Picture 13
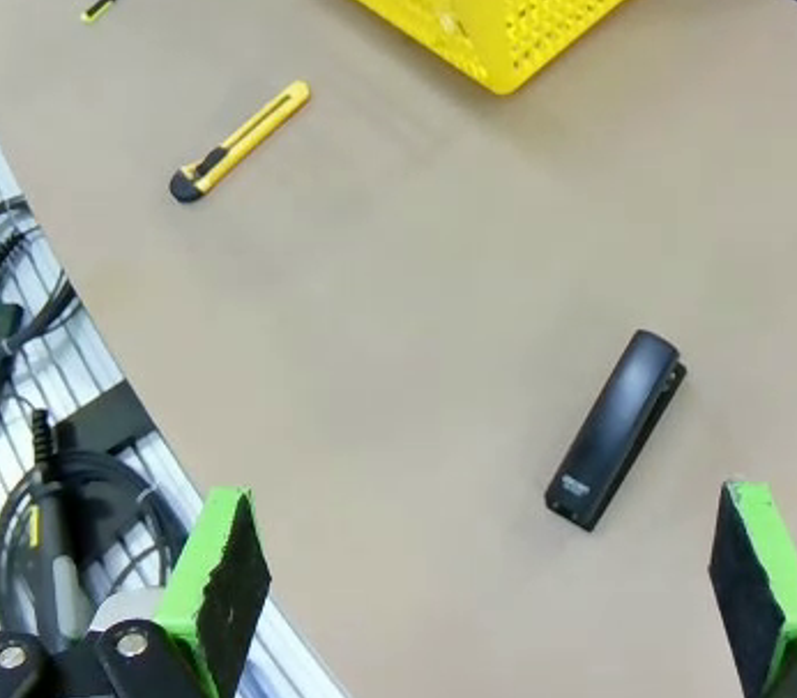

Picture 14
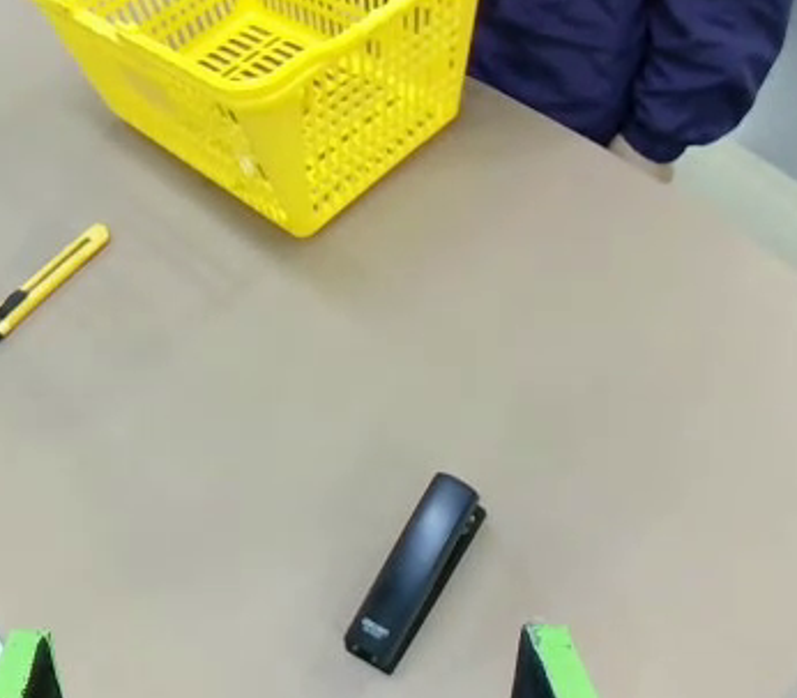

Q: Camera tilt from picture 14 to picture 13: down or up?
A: Down
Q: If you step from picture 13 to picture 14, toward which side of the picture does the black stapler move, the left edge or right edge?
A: Left edge
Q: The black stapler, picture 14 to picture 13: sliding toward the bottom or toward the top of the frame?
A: Toward the top
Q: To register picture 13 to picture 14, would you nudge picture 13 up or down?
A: Down
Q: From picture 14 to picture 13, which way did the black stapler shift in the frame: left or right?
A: Right
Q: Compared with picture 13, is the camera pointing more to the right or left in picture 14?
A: Right
